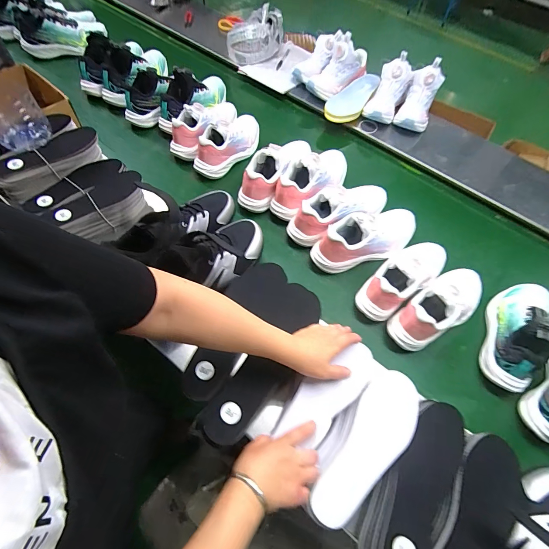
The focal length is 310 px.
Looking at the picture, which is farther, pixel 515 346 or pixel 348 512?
pixel 515 346

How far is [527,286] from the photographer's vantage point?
24.91 inches

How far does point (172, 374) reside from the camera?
51.2 cm

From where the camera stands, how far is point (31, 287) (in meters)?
0.202

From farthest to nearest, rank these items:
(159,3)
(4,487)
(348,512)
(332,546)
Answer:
(159,3) > (332,546) > (348,512) > (4,487)

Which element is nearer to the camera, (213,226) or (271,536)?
(213,226)

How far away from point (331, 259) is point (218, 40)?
1.003 meters

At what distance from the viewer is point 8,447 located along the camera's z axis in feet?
0.553

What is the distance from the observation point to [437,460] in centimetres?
45.0

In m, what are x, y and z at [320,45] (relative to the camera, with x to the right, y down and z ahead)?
(0.145, -0.717, 0.962)

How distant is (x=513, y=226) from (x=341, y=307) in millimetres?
531

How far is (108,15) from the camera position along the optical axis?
4.009 feet

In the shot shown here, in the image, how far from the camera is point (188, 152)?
2.602 feet

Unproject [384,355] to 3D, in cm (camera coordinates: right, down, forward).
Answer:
(21.5, 15.8, 60.4)

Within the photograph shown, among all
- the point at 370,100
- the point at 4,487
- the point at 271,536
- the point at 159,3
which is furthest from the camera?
the point at 159,3

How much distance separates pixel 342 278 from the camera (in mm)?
679

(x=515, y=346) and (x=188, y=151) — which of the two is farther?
(x=188, y=151)

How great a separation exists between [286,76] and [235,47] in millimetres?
221

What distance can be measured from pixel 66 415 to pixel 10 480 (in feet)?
0.182

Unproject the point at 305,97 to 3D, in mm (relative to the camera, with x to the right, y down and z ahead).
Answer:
(97, -559, 973)

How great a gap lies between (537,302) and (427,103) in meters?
0.603

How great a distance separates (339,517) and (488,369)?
0.384 m

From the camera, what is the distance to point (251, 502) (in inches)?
13.31
